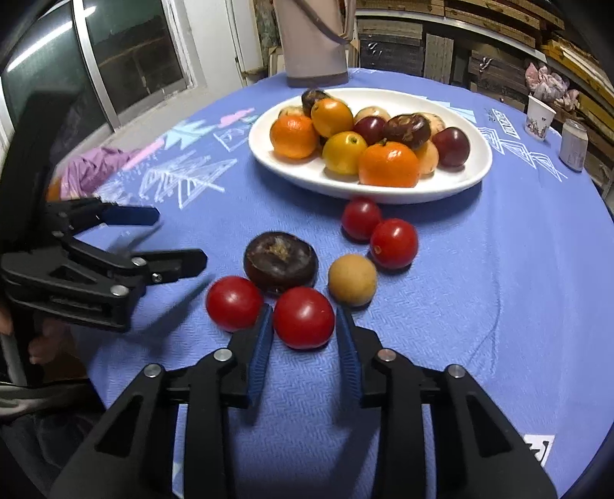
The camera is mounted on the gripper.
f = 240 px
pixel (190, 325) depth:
0.13 meters
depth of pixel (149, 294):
0.15 meters
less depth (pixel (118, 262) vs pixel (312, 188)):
Pixel (118, 262)
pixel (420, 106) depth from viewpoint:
0.25 meters
